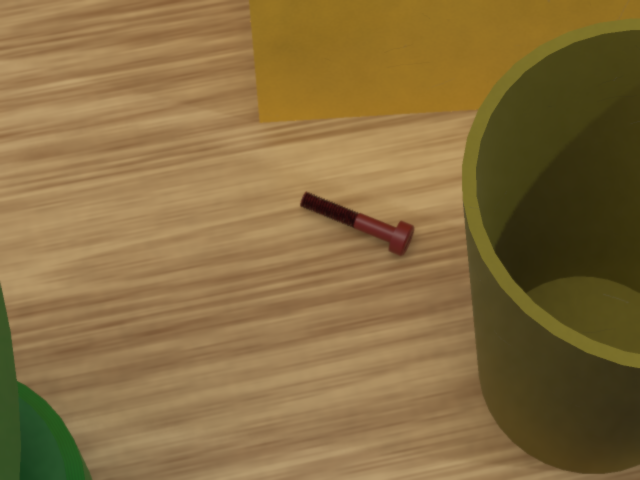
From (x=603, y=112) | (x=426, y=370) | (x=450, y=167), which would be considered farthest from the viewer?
(x=450, y=167)

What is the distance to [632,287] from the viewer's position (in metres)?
0.421

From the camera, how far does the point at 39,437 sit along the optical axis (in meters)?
0.372

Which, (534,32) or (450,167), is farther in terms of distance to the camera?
(450,167)

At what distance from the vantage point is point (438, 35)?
41.5 centimetres

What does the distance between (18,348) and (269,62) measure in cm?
10.5

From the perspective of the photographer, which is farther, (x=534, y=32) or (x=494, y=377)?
(x=534, y=32)

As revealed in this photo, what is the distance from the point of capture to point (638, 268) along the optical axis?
1.354 ft

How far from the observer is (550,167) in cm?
37.3

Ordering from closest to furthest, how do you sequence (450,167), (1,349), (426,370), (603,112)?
(1,349) < (603,112) < (426,370) < (450,167)

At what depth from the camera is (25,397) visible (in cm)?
37.7

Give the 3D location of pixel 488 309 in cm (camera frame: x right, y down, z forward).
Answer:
(3.7, 1.5, 33.5)

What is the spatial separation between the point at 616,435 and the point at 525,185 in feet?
0.210

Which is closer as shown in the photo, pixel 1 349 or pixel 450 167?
pixel 1 349

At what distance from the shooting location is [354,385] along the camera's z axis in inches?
16.30

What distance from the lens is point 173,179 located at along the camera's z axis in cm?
44.3

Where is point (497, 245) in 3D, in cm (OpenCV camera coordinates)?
(4.4, 0.1, 37.9)

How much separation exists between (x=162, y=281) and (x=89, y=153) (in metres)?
0.047

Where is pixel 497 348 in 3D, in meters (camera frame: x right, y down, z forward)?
(0.041, 0.025, 0.349)

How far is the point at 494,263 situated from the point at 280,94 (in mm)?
142

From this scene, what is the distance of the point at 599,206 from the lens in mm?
394

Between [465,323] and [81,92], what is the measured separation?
13.5cm

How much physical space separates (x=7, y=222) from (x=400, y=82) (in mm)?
120
